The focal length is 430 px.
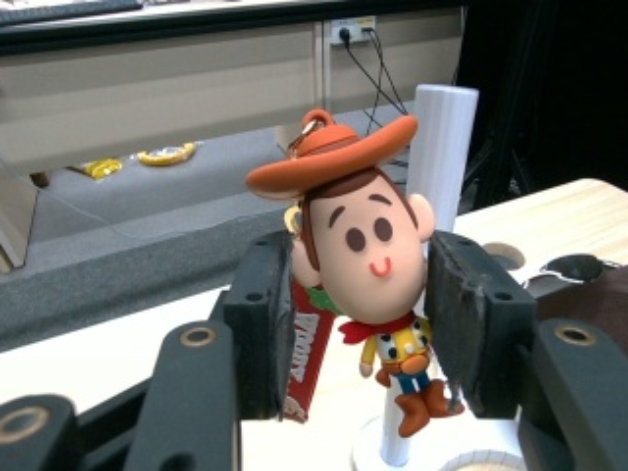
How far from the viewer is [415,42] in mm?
1481

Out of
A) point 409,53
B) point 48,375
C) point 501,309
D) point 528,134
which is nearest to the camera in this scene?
point 501,309

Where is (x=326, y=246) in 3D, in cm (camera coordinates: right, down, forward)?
(0.3, 0.2, 9.6)

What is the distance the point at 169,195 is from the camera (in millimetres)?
1686

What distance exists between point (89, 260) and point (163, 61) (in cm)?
65.3

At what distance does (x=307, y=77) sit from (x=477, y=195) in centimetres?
70.5

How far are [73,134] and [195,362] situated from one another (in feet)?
4.307

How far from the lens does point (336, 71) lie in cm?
142.7

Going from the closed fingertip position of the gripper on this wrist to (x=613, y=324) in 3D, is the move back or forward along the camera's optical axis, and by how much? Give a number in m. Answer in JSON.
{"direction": "forward", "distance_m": 0.155}

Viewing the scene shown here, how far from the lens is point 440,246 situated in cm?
9.8

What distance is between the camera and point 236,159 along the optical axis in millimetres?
1936

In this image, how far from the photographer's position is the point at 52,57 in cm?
107.4

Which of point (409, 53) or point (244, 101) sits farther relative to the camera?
point (409, 53)

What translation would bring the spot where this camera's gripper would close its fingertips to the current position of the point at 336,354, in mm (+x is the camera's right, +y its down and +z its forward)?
(7, 93, 247)

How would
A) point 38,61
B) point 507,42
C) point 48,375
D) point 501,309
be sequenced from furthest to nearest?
point 507,42, point 38,61, point 48,375, point 501,309

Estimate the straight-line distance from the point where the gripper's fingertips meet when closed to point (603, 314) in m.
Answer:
0.243

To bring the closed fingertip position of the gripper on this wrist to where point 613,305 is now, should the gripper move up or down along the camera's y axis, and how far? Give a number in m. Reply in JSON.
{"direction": "down", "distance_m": 0.038}

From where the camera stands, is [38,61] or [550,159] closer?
[38,61]

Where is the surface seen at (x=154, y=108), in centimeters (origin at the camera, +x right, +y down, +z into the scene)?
(-45.7, -36.3, 123.0)

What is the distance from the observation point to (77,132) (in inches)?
46.30

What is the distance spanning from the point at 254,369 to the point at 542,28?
1.365 meters

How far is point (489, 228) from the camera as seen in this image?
0.509m

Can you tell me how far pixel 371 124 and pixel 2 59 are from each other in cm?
124.2

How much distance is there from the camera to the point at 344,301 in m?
0.096

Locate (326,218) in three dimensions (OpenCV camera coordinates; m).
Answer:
(0.003, -0.004, 0.095)

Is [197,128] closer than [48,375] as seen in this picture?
No

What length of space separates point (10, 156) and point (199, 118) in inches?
19.72
